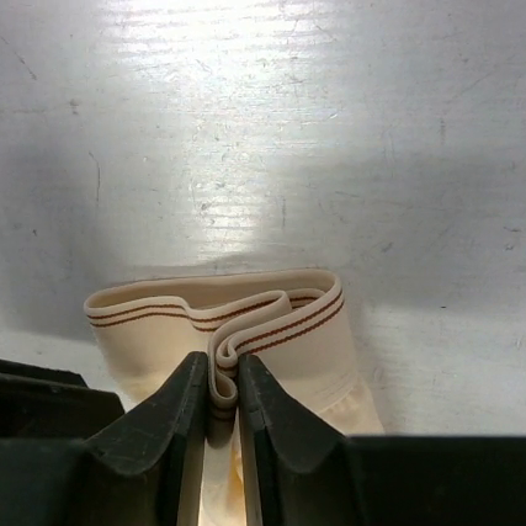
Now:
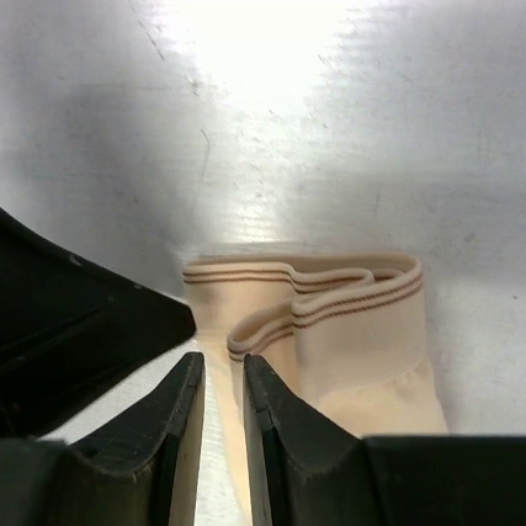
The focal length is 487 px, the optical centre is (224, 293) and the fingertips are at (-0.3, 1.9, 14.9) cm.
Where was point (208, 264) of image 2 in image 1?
[108, 304]
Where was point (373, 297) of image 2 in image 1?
[297, 323]
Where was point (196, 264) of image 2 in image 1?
[97, 304]
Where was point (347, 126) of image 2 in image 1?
[240, 136]
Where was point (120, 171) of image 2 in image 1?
[12, 203]
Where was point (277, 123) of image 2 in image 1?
[166, 139]
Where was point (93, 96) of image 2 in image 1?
out of view
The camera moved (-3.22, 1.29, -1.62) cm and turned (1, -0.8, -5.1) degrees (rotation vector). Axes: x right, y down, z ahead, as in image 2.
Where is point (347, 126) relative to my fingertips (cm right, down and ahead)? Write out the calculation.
Match in image 1: (240, 136)
Lens distortion: small
Without the rotation = (240, 136) rotated by (-1, 0.8, 5.1) degrees = (260, 148)
Parallax in x = 260 - 347 = -87 px
Pixels from centre = 260 - 224 = 36 px
Depth = (focal length * move right - pixels from centre * move ahead) / parallax = (487 * (-3.22) - 36 * (-1.62)) / (-87) = (-1568.14 - (-58.32)) / (-87) = -1509.82 / (-87) = 17.4 cm
Right of the camera = (x - centre x) * depth / focal length = (347 - 224) * 17.4 / 487 = 4.4 cm
Down from the camera = (y - centre y) * depth / focal length = (126 - 293) * 17.4 / 487 = -6.0 cm
From the fingertips = (right, down, depth) - fingertips = (4.4, -6.0, 17.4) - (-0.3, 1.9, 14.9) = (4.7, -7.9, 2.5) cm
Between the fingers? no
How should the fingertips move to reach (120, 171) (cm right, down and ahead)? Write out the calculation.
Match in image 1: (12, 203)
Lens distortion: small
Without the rotation = (12, 203) rotated by (-1, 0.8, 5.1) degrees = (29, 194)
Parallax in x = 29 - 120 = -91 px
Pixels from centre = 29 - 224 = -195 px
Depth = (focal length * move right - pixels from centre * move ahead) / parallax = (487 * (-3.22) - (-195) * (-1.62)) / (-91) = (-1568.14 - 315.9) / (-91) = -1884.04 / (-91) = 20.7 cm
Right of the camera = (x - centre x) * depth / focal length = (120 - 224) * 20.7 / 487 = -4.4 cm
Down from the camera = (y - centre y) * depth / focal length = (171 - 293) * 20.7 / 487 = -5.2 cm
From the fingertips = (right, down, depth) - fingertips = (-4.4, -5.2, 20.7) - (-0.3, 1.9, 14.9) = (-4.1, -7.1, 5.8) cm
Between the fingers? no
